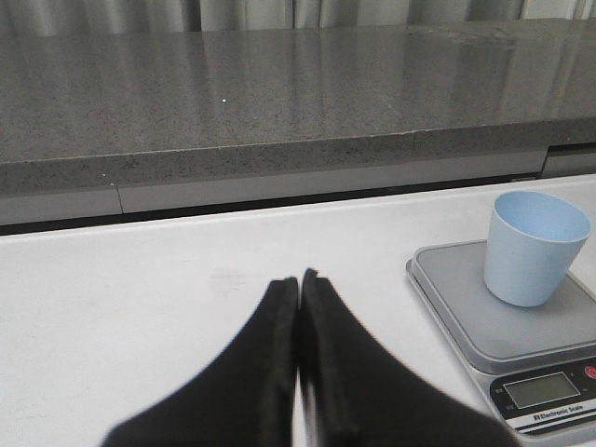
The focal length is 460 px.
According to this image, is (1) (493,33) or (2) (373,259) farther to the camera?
(1) (493,33)

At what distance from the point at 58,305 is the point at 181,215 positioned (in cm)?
18.6

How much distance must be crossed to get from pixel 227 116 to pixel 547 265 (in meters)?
0.423

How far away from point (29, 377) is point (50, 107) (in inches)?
15.69

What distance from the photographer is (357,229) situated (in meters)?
0.568

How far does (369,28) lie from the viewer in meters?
1.082

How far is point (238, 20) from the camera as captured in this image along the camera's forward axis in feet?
3.441

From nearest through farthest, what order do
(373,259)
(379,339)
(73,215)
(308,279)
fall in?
(308,279) < (379,339) < (373,259) < (73,215)

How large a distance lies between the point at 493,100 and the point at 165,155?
0.472 metres

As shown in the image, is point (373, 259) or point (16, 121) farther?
point (16, 121)

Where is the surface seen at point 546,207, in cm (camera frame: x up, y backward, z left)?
(-0.4, -39.3, -21.1)

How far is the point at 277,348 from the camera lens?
83mm

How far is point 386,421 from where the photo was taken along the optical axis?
0.201ft

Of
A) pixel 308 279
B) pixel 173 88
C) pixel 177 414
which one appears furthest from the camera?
pixel 173 88

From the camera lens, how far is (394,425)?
0.061 metres

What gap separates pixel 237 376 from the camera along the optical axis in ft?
0.239

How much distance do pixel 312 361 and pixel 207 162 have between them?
0.479 meters

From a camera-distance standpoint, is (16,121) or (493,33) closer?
(16,121)

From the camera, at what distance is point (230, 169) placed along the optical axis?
0.561 meters

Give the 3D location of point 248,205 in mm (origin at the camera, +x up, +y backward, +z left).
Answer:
(-3, -610, 68)

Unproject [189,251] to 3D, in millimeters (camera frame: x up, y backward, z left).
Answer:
(-57, -530, 127)

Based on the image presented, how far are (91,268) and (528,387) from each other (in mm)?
438

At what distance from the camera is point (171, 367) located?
15.69 inches
